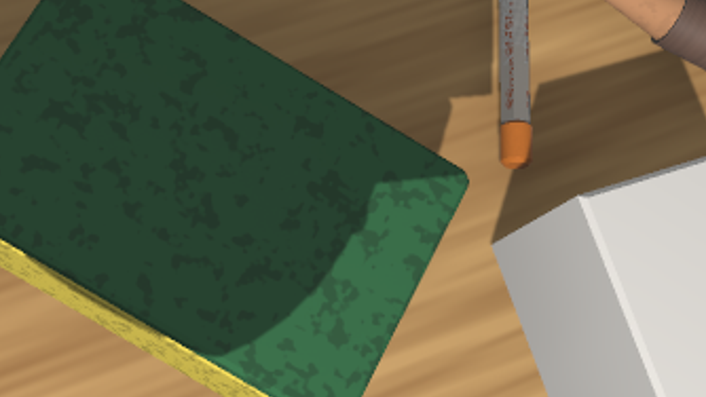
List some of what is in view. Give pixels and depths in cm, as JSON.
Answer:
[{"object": "block", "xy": [660, 313], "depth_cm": 24.5}, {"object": "sponge", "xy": [195, 195], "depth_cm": 23.9}, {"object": "pencil", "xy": [514, 3], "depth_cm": 30.1}]

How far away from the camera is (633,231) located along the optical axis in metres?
0.25

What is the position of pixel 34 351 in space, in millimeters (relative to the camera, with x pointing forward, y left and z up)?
(253, 67, -32)

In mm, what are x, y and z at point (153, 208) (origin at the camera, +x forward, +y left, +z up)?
(236, 39, -2)

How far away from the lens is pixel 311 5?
0.961ft

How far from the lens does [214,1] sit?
0.938ft

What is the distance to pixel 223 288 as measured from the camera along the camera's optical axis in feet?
0.78

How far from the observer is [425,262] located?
0.25 metres

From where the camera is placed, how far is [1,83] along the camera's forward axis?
23.4cm

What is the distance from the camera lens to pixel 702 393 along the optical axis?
24.3 centimetres

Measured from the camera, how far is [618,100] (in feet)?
1.02
